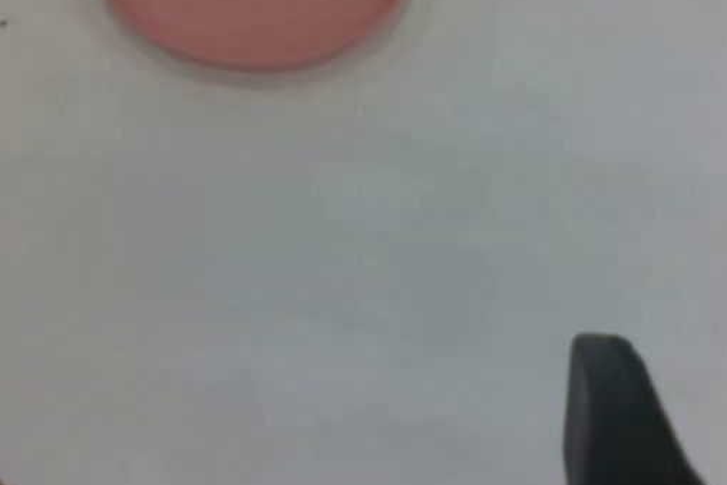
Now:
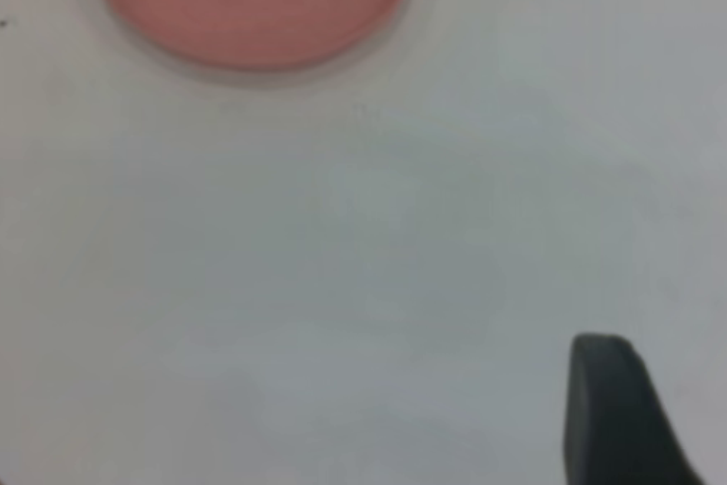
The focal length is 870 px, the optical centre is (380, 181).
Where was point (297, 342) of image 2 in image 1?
[296, 341]
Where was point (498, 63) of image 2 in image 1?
[497, 63]
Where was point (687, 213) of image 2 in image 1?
[686, 212]
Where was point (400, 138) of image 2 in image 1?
[400, 138]
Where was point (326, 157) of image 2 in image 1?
[325, 156]
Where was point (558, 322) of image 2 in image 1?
[557, 321]
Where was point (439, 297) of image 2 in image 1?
[438, 297]
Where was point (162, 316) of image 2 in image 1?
[162, 315]
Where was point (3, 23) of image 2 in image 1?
[4, 23]
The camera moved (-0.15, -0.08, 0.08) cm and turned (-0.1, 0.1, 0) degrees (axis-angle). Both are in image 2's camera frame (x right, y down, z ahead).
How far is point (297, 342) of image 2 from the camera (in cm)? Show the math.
Same point in image 1: (296, 341)
Lens distortion: small
Corrected for the turn = (296, 341) rotated by (0.1, -0.1, 0) degrees = (294, 339)
Shift in x = 294 − 297 = -3 px, too small to triangulate
Estimated depth ≈ 44.2 cm
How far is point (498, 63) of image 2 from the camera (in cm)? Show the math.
Same point in image 1: (497, 63)
Lens distortion: small
Corrected for the turn = (497, 63) rotated by (0.1, -0.1, 0) degrees = (495, 61)
Shift in x = 495 − 498 = -3 px, too small to triangulate
Estimated depth ≈ 54.1 cm
